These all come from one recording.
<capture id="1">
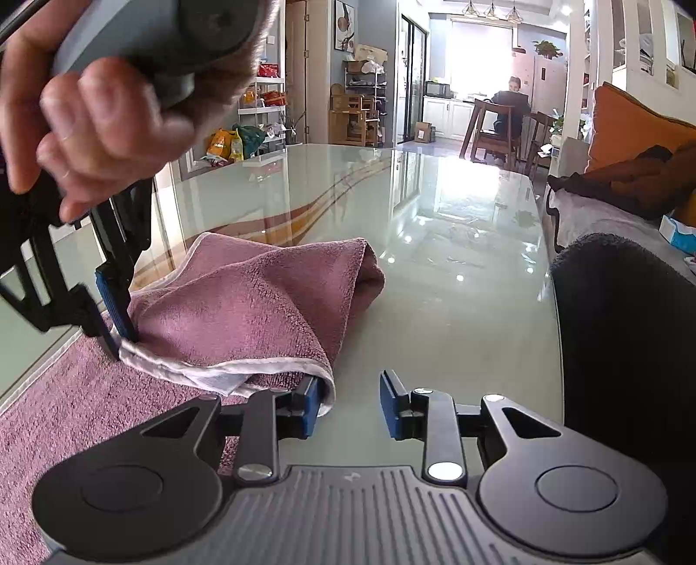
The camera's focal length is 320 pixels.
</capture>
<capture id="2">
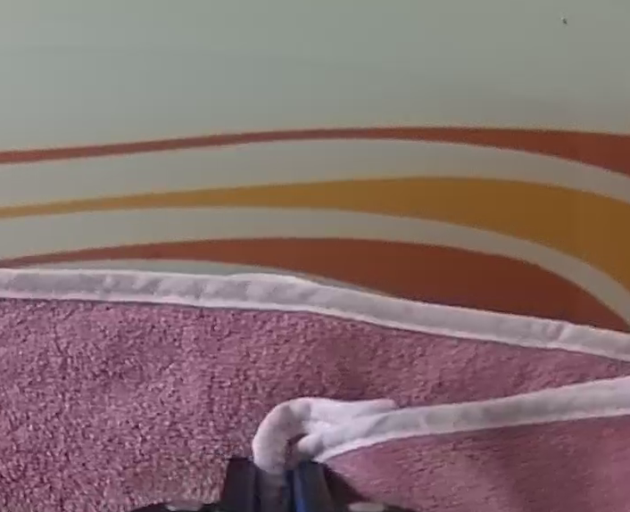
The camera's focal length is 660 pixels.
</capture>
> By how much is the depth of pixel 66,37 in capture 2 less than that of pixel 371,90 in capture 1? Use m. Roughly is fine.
3.2 m
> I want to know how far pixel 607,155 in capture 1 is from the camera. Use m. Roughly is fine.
0.9 m
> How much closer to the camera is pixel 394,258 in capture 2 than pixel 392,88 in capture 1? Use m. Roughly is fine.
3.4 m
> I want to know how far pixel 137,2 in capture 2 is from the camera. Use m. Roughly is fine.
0.2 m
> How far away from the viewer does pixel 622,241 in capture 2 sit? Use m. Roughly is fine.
0.2 m
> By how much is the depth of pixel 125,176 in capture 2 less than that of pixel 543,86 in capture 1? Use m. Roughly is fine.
3.0 m
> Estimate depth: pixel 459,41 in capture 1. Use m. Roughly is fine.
3.6 m
